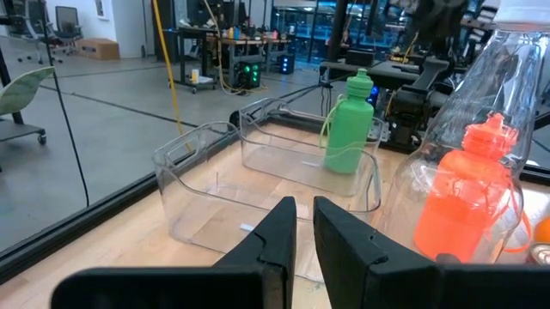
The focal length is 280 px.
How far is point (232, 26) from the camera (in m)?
4.545
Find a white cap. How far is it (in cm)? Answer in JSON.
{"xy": [520, 15], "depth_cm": 14.9}
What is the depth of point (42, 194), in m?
1.742
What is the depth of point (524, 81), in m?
0.164
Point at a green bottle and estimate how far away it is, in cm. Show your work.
Location: (350, 119)
Opposite edges: (333, 171), (365, 70)
Apparent size = sqrt((365 - 333)^2 + (171 - 70)^2) = 106 px
Physical size ≈ 19.6 cm
Distance = focal length * physical size / apparent size = 280 * 19.6 / 106 = 51.8 cm
